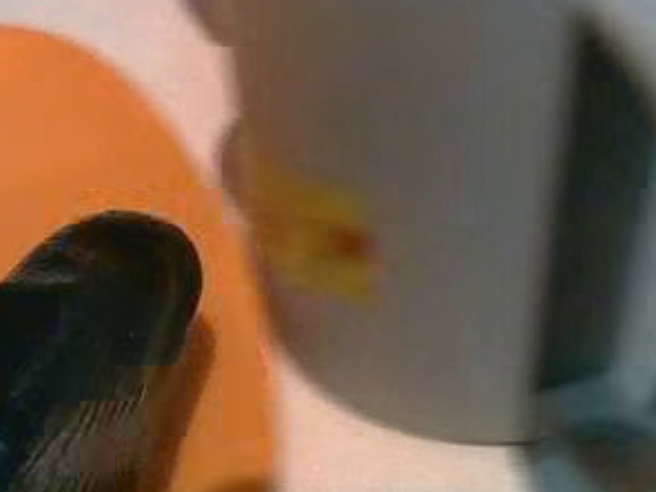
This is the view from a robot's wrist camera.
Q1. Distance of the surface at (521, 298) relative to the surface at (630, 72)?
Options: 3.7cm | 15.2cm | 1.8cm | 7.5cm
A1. 3.7cm

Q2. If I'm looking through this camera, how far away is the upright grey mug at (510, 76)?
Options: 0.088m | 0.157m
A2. 0.088m

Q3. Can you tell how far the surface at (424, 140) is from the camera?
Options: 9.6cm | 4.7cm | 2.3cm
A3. 9.6cm

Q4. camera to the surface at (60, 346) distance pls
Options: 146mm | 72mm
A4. 72mm

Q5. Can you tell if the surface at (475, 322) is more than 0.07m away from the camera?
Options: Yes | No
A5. Yes

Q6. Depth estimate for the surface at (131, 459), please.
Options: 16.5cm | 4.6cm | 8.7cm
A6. 8.7cm

